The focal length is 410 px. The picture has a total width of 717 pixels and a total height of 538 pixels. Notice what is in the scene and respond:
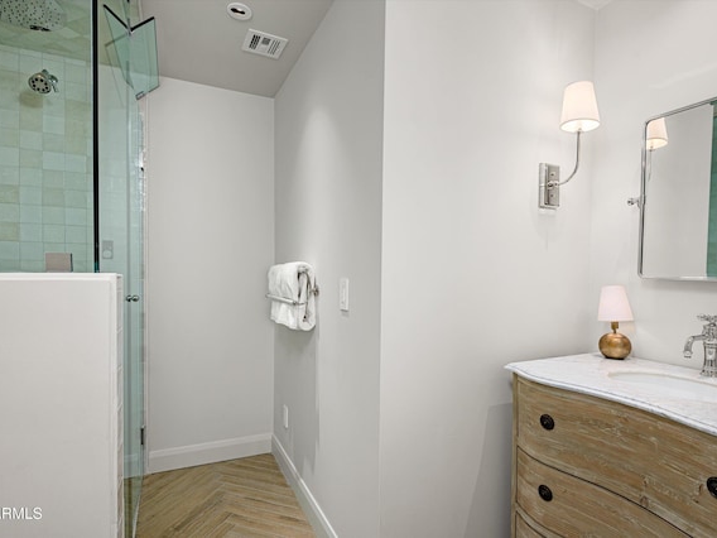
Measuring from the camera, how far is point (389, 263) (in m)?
1.40

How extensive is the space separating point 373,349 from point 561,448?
67 cm

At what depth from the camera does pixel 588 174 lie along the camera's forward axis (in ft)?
6.03

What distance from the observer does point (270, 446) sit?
2857 millimetres

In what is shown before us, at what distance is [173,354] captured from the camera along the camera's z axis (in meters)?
2.59

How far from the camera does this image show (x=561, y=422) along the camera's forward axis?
1286mm

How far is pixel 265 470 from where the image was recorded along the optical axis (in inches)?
102

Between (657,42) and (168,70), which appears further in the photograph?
(168,70)

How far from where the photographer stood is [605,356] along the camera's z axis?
1.64 m

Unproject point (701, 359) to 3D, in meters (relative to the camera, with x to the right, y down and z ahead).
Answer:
(1.22, 0.32, 1.45)

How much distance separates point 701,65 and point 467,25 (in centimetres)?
85

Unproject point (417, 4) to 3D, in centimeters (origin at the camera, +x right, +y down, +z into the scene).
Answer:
(20, -92, 141)

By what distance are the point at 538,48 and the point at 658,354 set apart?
131 cm

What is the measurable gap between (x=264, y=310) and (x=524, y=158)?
6.33 feet

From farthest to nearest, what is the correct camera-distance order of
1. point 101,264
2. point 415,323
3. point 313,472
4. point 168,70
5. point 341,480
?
1. point 168,70
2. point 313,472
3. point 341,480
4. point 415,323
5. point 101,264

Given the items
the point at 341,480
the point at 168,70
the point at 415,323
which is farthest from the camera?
the point at 168,70

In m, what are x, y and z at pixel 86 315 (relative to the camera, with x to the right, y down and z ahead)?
(-0.69, 0.12, 1.02)

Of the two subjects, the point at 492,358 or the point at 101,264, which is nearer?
the point at 101,264

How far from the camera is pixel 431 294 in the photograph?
1471mm

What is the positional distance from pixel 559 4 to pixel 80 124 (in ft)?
6.24

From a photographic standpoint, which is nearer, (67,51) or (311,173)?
(67,51)

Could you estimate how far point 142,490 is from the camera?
2289 mm

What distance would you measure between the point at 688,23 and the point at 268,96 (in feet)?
7.48
